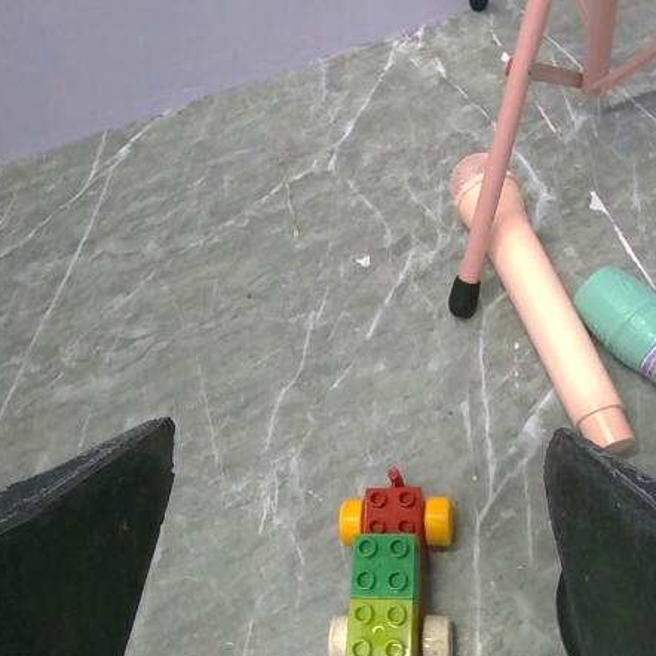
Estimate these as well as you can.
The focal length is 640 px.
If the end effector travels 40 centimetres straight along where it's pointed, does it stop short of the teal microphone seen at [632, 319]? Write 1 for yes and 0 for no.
0
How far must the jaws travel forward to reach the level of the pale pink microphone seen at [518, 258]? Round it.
Around 23 centimetres forward.
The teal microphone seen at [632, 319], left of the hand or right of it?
Right, I think.
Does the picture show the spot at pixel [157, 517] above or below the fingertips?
The spot at pixel [157, 517] appears below the fingertips in the picture.
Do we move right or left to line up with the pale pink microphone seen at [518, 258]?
Going by the photo, right.
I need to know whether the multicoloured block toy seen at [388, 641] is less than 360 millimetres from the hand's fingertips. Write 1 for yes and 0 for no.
1
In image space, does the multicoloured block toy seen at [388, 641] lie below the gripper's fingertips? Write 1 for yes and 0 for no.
1.
